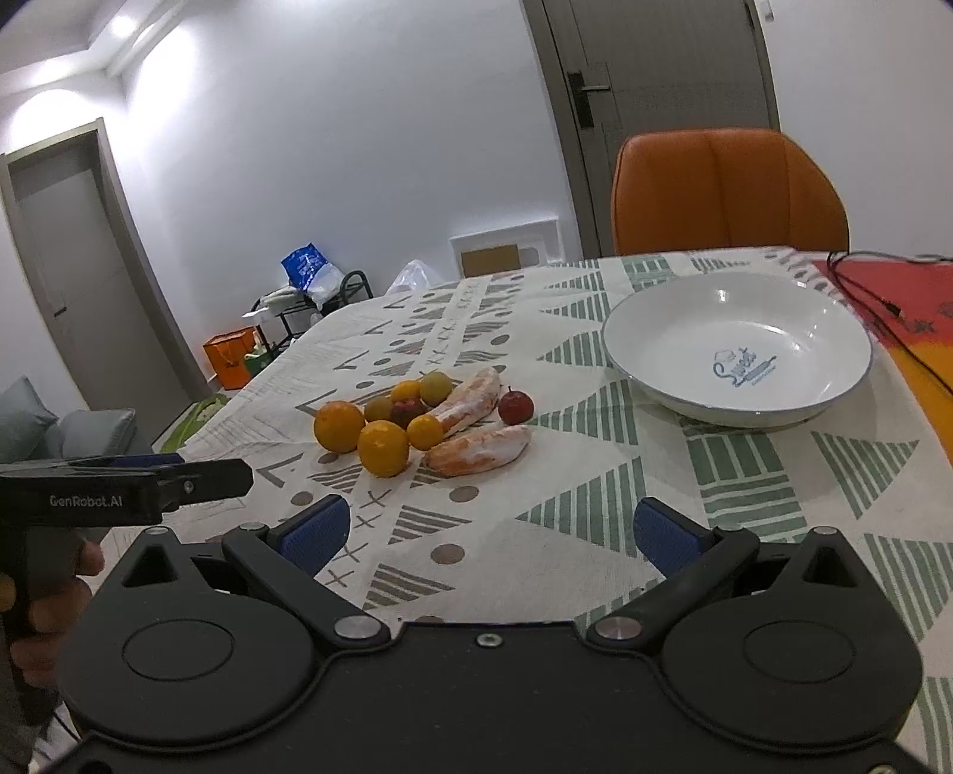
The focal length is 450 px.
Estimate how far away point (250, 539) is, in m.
0.079
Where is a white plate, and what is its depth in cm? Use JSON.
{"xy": [732, 348], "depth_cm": 31.6}
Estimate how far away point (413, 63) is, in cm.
139.7
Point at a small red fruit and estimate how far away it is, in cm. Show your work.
Pixel: (517, 406)
Edge pixels: (502, 420), (529, 396)
Size in pixels = sqrt((529 - 502)^2 + (420 - 396)^2) = 36 px
Real size ≈ 2.6 cm
Distance = focal length * real size / size in pixels = 450 * 2.6 / 36 = 32.5 cm
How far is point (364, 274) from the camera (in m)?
1.997
